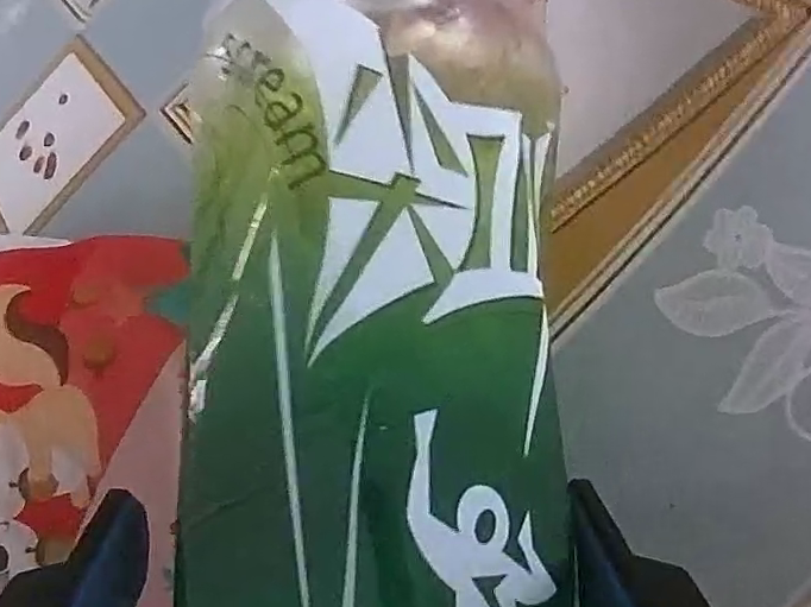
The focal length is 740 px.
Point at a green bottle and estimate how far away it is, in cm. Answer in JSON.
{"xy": [385, 427], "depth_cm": 8.8}
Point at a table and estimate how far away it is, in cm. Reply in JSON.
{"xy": [766, 153], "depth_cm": 13.2}
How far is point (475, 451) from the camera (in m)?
0.090
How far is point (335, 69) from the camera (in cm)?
10.0
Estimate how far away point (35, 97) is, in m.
0.251
